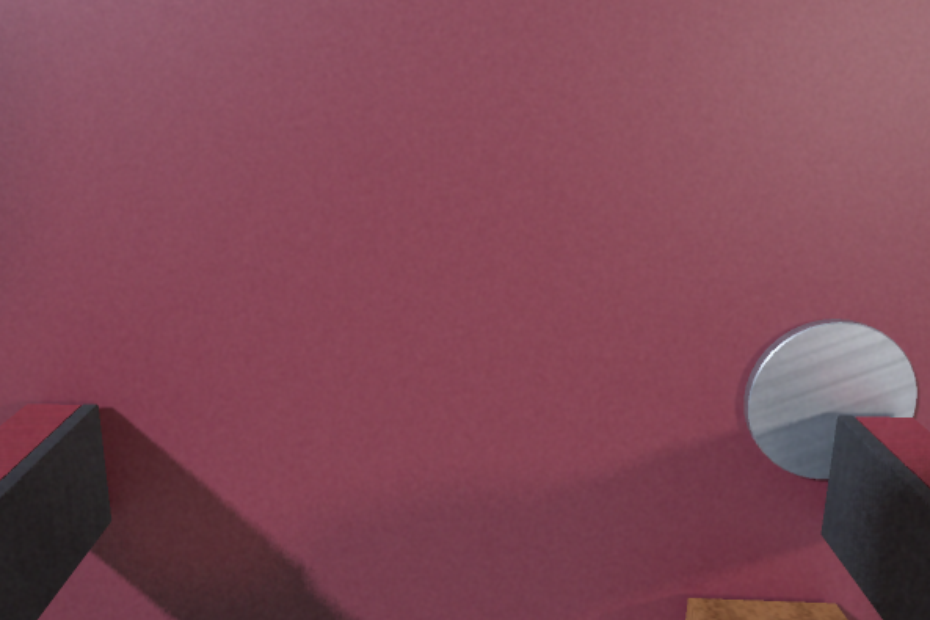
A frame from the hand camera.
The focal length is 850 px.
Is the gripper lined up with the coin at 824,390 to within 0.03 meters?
No.
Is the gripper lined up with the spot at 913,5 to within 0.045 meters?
No.
